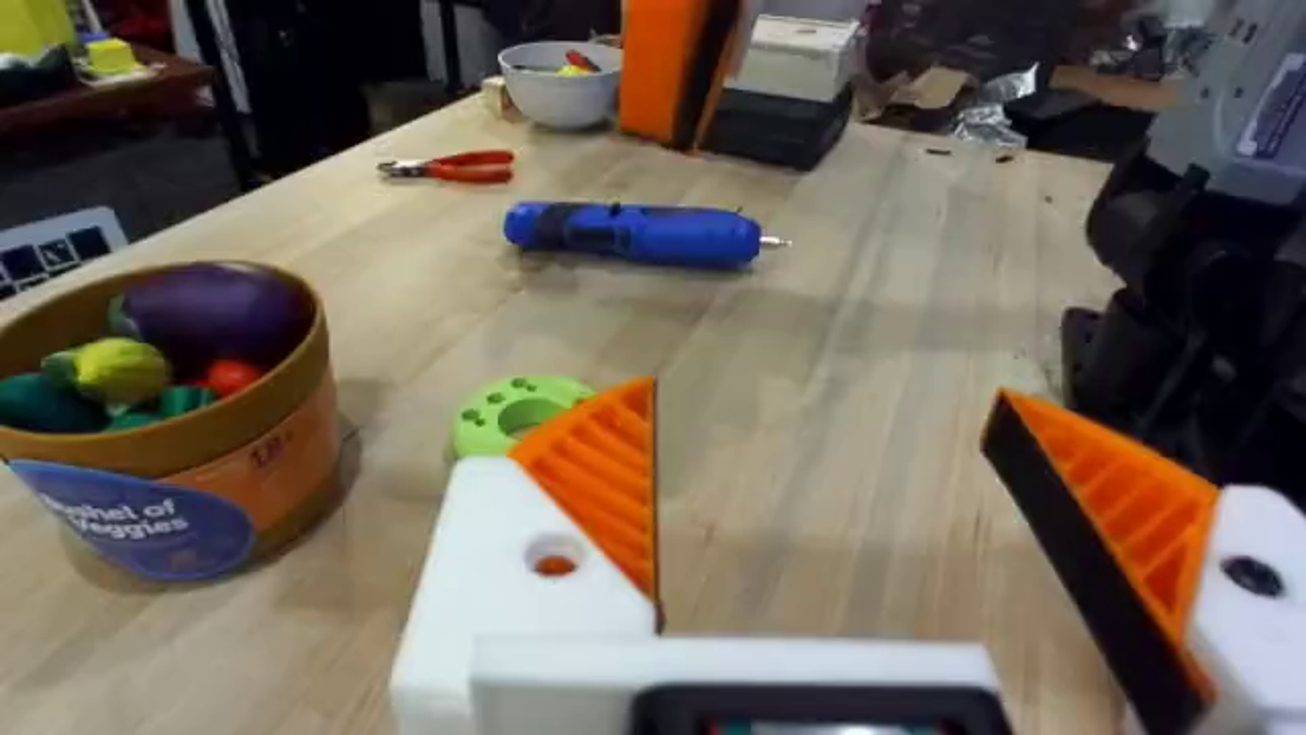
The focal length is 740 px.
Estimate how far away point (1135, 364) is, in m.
0.432
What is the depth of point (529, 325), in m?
0.524
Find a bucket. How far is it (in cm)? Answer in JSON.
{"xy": [192, 491], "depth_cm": 29.9}
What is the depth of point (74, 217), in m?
1.292
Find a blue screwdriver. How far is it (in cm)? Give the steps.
Position in the image: (668, 235)
Edges: (504, 226), (787, 243)
Size in the image = √((787 − 504)² + (243 − 226)²) = 284 px
Actual size ≈ 23.7 cm
Depth = focal length × actual size / size in the image = 740 × 23.7 / 284 = 61.8 cm
